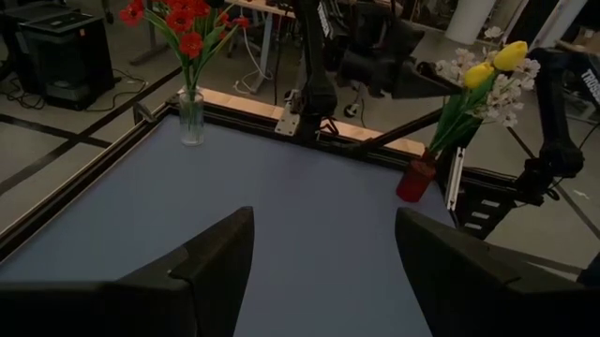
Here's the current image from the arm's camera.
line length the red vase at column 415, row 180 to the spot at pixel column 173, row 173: 51.1 cm
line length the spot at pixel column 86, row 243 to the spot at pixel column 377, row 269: 46.7 cm
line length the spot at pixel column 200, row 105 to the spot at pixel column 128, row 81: 239.9 cm
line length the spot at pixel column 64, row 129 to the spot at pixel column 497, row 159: 335.8 cm
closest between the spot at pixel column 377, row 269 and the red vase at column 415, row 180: The spot at pixel column 377, row 269
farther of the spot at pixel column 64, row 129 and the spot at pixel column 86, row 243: The spot at pixel column 64, row 129
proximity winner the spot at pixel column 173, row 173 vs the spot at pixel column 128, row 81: The spot at pixel column 173, row 173
